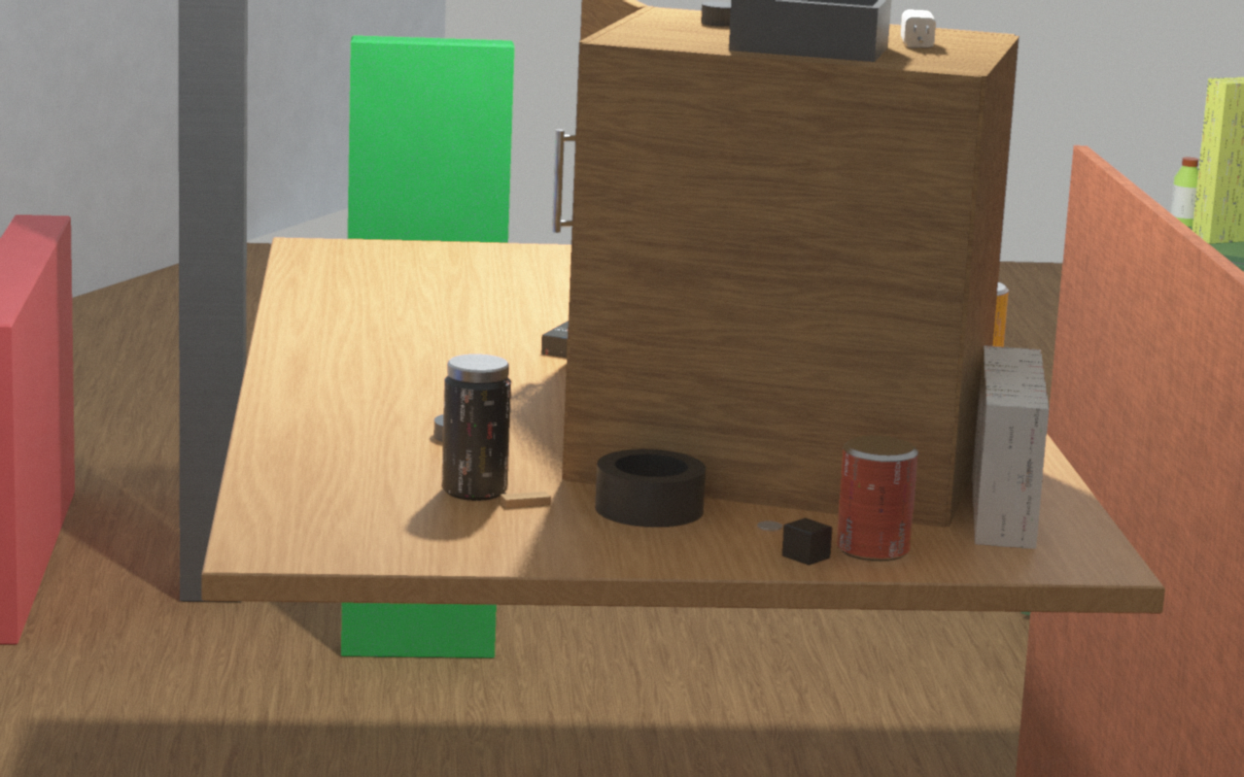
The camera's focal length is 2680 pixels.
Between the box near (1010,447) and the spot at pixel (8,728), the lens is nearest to the box near (1010,447).
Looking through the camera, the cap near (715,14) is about 2.87 m away.
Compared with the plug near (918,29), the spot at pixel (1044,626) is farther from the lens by 1.27 m.
